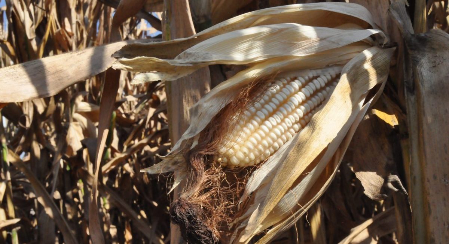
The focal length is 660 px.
Query: Need depth of the corn cob @ (275, 118) from the camera. Tell me briefly.
Result: About 55.4 cm.
Query: Find the depth of the pale husk leaf @ (247, 50). Tell me briefly.
Result: Somewhere near 57.5 cm.
Query: The pale husk leaf @ (247, 50) from the corn cob @ (275, 118), distance? Tell me briefly.
Result: Somewhere around 6.7 cm.
Query: i need the depth for point (280, 185)
Tell me briefly.
Result: Around 53.0 cm.
Query: How far away does point (265, 93) sit from the point where this was shot? Answer in a sentence.
Result: Its depth is about 56.8 cm.
